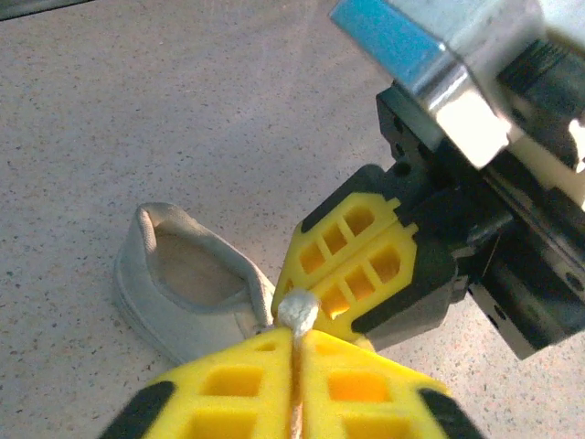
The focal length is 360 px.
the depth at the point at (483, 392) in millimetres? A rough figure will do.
Looks like 299 mm.
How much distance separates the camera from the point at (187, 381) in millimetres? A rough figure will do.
Somewhere near 64 mm.
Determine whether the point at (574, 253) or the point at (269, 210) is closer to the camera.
The point at (574, 253) is closer.
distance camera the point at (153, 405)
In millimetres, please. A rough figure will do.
Approximately 58 mm.
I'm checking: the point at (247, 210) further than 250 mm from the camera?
Yep
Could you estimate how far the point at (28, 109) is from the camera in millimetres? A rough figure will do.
Looks like 332 mm.
